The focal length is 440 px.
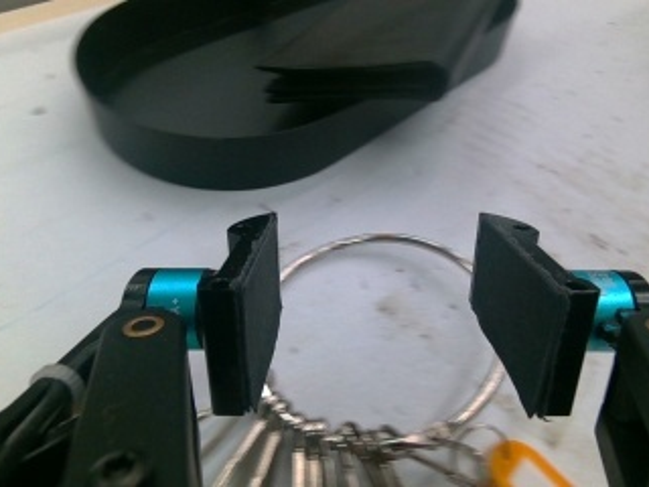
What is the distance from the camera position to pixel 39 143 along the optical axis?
21.7 cm

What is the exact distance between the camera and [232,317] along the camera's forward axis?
75 mm

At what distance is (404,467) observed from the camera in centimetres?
13.2

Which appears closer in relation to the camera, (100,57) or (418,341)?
(418,341)

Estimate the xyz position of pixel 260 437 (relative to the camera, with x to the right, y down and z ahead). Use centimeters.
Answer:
(-1.9, 5.8, 13.2)

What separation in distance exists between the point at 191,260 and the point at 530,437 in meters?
0.14

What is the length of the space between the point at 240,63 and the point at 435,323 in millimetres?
198

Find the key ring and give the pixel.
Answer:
(386, 325)

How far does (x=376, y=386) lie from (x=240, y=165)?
0.11 meters

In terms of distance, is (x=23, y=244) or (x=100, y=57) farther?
(x=100, y=57)

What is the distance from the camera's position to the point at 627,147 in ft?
0.79

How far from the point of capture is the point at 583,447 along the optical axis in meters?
0.14

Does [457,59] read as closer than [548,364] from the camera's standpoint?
No

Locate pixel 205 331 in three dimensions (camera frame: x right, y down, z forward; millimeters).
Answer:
(-20, 15, 76)

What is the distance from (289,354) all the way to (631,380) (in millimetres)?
109

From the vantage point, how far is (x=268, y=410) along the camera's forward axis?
13.8cm

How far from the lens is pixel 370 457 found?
12.3cm

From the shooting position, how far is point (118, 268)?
0.17 meters
